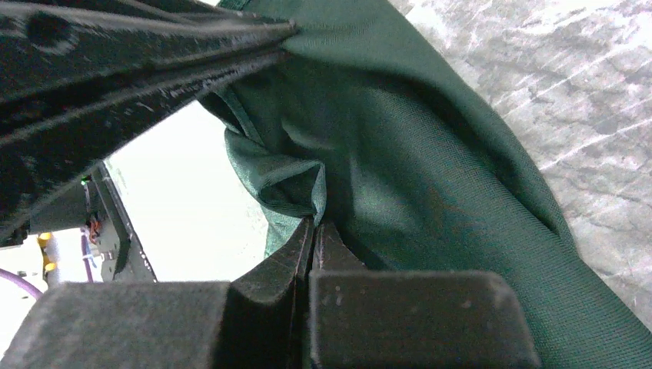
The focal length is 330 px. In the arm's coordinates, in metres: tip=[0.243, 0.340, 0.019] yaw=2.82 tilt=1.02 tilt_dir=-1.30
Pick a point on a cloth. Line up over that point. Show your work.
Cloth: at (370, 146)
Going straight down, the gripper lands at: (333, 221)
Error right in the picture ≈ 0.024 m
Error up in the picture ≈ 0.034 m
Picture right, in the arm's axes = (cos(yaw), sin(yaw)) = (cos(2.82), sin(2.82)) = (-0.949, 0.316)
Picture up, in the arm's axes = (-sin(yaw), cos(yaw)) = (-0.316, -0.949)
Move = error right * picture right + error up * picture up = 0.024 * (-0.949, 0.316) + 0.034 * (-0.316, -0.949) = (-0.034, -0.025) m
Goal = tip + move = (0.243, 0.340) + (-0.034, -0.025) = (0.209, 0.315) m
Length of the move = sqrt((-0.034)^2 + (-0.025)^2) = 0.042 m
Already lined up (within 0.02 m)? 0.042 >= 0.02, so no
